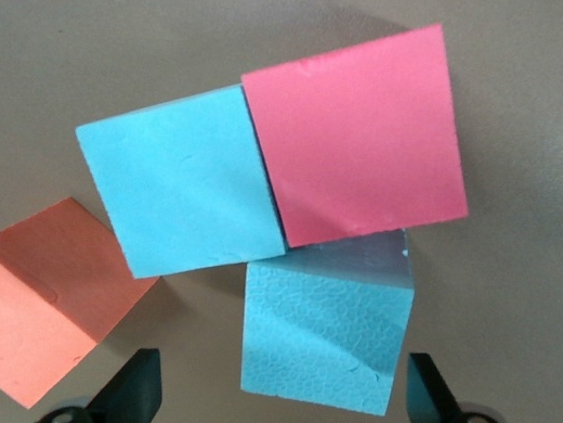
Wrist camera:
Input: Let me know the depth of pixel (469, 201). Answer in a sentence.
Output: The distance from the camera to pixel (469, 201) is 0.187 m.
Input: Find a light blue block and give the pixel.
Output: (328, 331)
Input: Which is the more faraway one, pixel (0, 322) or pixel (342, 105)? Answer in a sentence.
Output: Of pixel (0, 322) and pixel (342, 105), the one with the larger depth is pixel (0, 322).
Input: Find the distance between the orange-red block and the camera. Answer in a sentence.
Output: The estimated depth of the orange-red block from the camera is 0.178 m.
